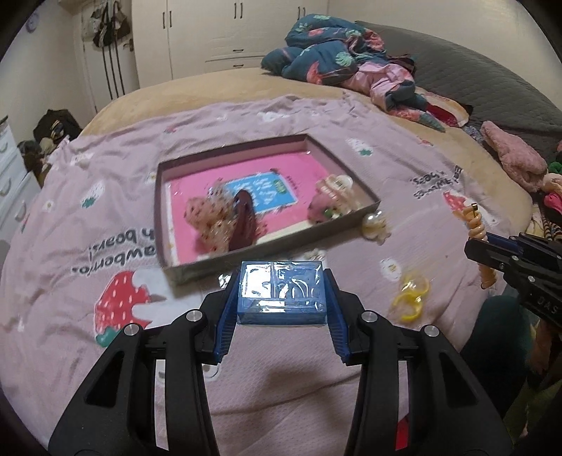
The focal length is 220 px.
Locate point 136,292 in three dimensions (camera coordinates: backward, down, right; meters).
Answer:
(-0.210, 0.083, -0.175)

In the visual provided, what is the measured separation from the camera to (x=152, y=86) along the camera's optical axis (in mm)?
1100

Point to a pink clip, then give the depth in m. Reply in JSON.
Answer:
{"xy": [328, 200], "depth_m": 0.293}

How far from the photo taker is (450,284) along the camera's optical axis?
0.742 ft

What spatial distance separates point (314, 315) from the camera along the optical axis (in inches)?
3.57

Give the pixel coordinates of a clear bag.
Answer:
[411, 294]

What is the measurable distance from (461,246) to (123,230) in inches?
21.32

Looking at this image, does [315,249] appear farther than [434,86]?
No

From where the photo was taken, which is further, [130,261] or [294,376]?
[130,261]

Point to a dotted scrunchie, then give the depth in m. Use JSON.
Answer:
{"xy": [207, 217], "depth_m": 0.257}

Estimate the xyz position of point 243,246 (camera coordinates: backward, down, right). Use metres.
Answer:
(-0.246, 0.026, -0.043)

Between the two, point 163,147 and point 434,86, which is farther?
point 434,86

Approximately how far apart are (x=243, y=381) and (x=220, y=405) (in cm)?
3.4

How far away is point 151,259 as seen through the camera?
245 millimetres

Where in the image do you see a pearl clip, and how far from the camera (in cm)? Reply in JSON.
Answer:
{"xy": [374, 224], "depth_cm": 28.3}

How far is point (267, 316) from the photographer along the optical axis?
89 mm

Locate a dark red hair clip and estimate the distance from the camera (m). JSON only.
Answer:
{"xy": [244, 224], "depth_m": 0.264}

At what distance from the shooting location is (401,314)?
0.669ft

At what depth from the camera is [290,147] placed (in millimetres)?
427

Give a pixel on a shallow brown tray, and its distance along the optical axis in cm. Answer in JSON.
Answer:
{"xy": [196, 266], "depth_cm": 21.3}

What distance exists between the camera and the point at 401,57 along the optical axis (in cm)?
112.5

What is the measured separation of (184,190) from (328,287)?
315 millimetres

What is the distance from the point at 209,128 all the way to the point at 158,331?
19.87 inches
